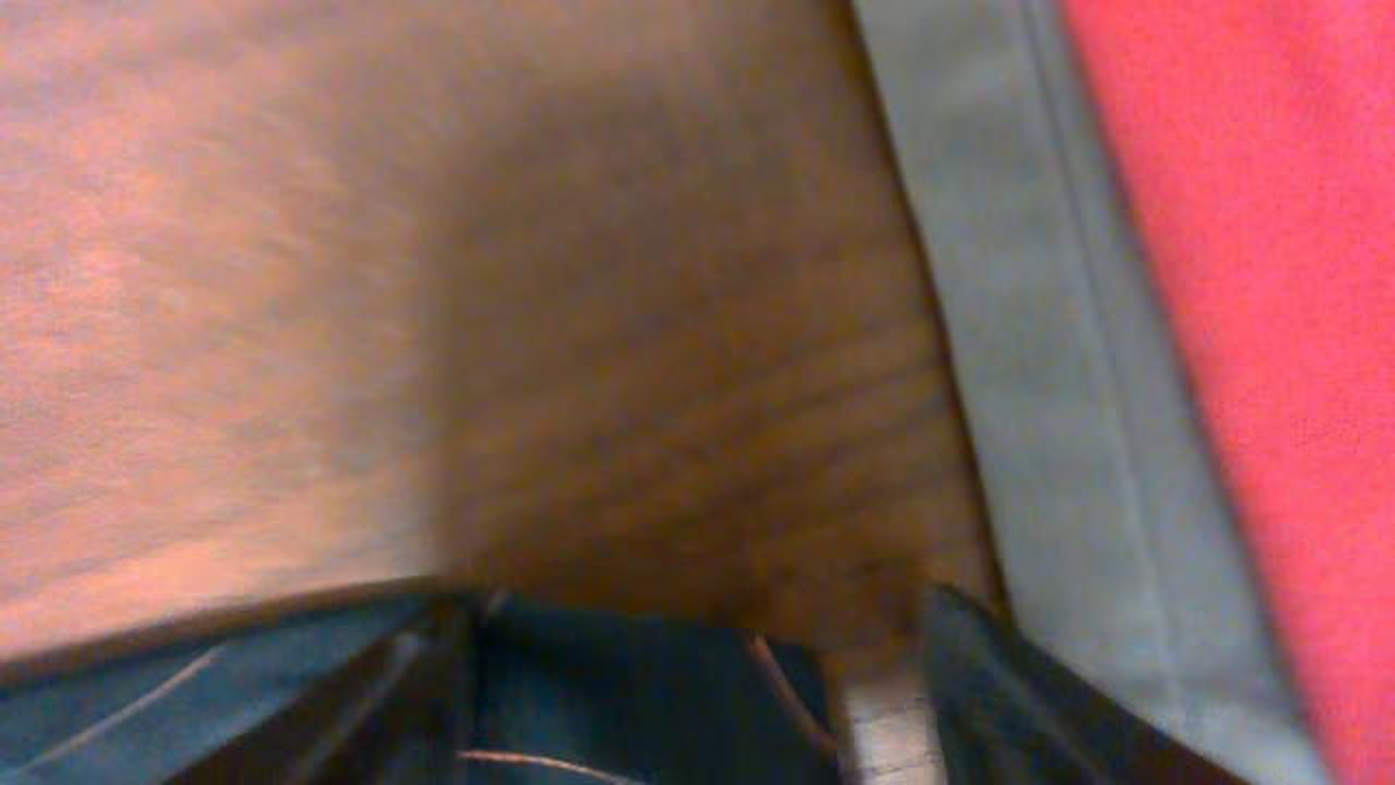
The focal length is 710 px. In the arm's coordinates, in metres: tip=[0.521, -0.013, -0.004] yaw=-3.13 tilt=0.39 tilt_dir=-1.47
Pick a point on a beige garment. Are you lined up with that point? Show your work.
Beige garment: pixel (1027, 328)
Spot straight below the gripper: (691, 635)
Gap right in the image ≈ 0.046 m
Gap up in the image ≈ 0.043 m
Image right, in the arm's axes = (cos(yaw), sin(yaw)) = (cos(-3.13), sin(-3.13)) = (-1.000, -0.012)
Image up, in the arm's axes = (-sin(yaw), cos(yaw)) = (0.012, -1.000)
Move = gap right · image right + gap up · image up = 0.046 · (-1.000, -0.012) + 0.043 · (0.012, -1.000) = (-0.045, -0.044) m
Target = tip + move = (0.521, -0.013) + (-0.045, -0.044) = (0.476, -0.057) m
Length of the move = √((-0.045)² + (-0.044)²) = 0.063 m
Lined up (within 0.02 m)? 0.063 ≥ 0.02, so no
